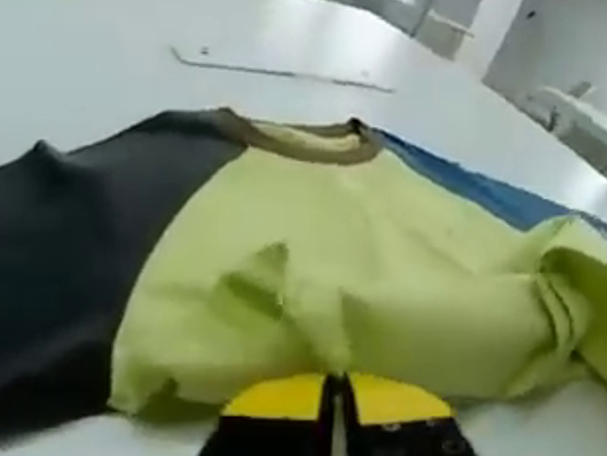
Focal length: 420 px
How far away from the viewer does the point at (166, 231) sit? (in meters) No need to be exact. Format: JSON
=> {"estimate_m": 0.19}
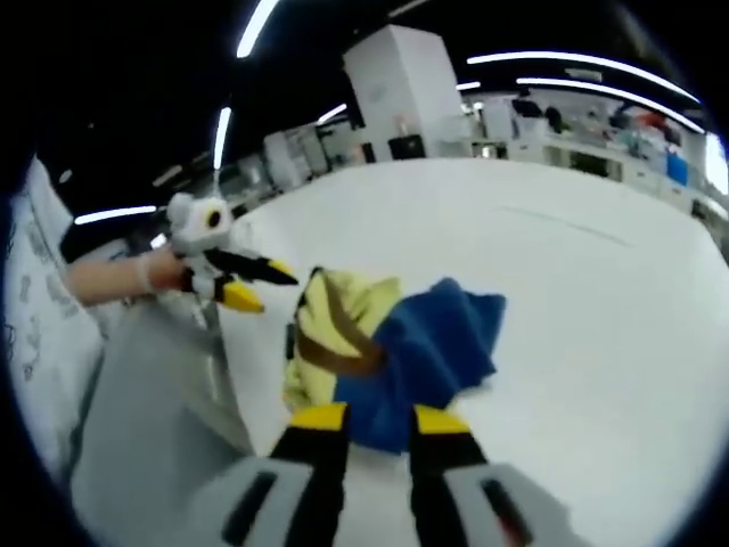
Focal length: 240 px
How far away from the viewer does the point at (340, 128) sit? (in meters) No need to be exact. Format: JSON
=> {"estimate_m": 4.65}
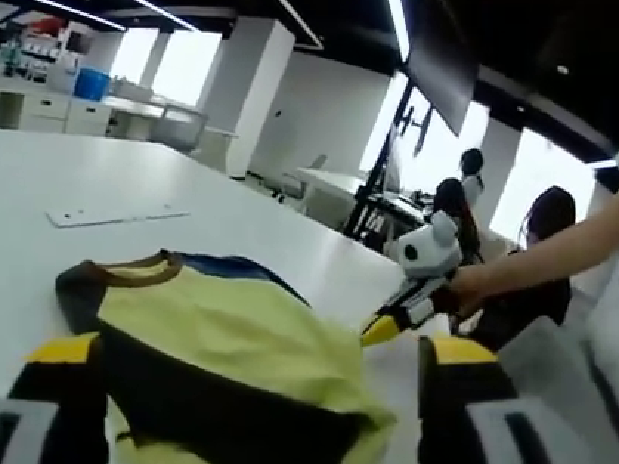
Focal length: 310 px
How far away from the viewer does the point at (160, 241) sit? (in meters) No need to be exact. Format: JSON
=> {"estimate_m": 0.45}
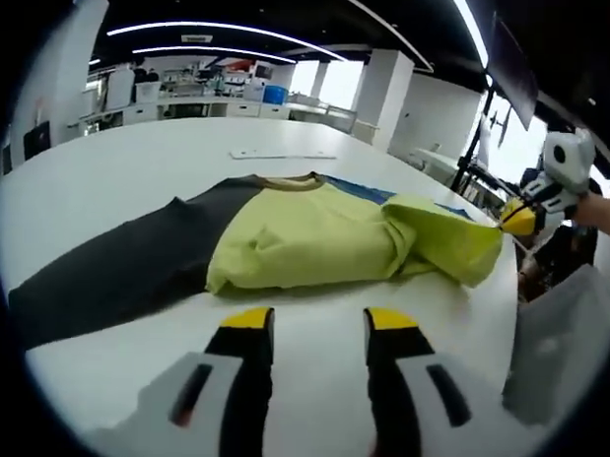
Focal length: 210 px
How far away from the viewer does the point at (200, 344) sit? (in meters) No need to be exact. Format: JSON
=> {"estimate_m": 0.12}
